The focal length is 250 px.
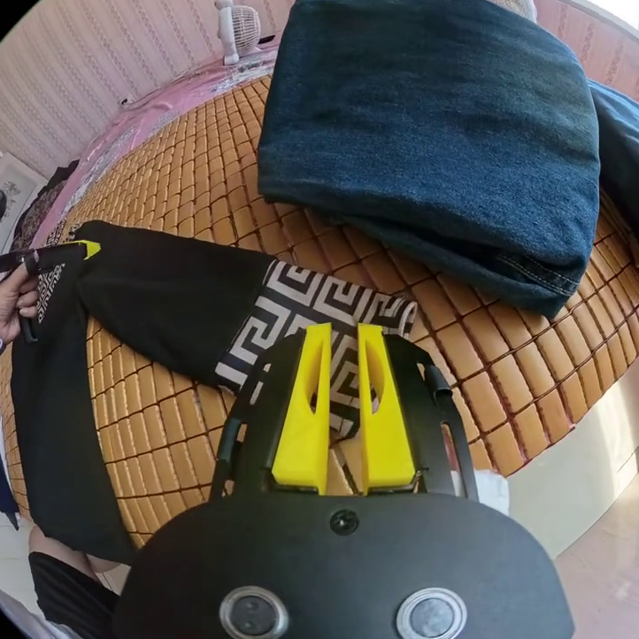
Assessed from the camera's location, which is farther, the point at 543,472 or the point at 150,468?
the point at 150,468

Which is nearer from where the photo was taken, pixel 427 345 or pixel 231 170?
pixel 427 345

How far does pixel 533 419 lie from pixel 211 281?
25.9 centimetres

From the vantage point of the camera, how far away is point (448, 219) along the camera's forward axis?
4.53 inches

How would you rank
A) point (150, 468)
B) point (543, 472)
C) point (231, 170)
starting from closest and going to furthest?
point (543, 472) < point (150, 468) < point (231, 170)

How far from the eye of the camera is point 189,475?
0.501ft

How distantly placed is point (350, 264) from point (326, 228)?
41 millimetres

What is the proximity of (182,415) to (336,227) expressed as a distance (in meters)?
0.191

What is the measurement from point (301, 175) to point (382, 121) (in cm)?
6.7

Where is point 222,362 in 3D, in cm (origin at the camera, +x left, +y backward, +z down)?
(7.0, -17.0, 3.0)

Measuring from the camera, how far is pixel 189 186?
0.277 metres

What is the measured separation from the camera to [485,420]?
123 millimetres

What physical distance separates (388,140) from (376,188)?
4.2 centimetres

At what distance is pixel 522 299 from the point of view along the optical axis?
121mm

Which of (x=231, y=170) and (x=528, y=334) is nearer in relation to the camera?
(x=528, y=334)

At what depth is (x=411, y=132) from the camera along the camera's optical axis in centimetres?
12.7

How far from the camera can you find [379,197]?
4.93 inches

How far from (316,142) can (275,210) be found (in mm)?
82

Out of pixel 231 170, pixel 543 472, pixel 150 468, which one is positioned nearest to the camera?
pixel 543 472

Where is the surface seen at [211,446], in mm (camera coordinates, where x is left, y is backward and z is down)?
(80, -157, 90)

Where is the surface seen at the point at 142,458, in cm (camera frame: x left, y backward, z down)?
(15.7, -16.6, 11.7)

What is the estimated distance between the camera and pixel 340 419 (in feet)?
0.461

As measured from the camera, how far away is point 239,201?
23.4 cm
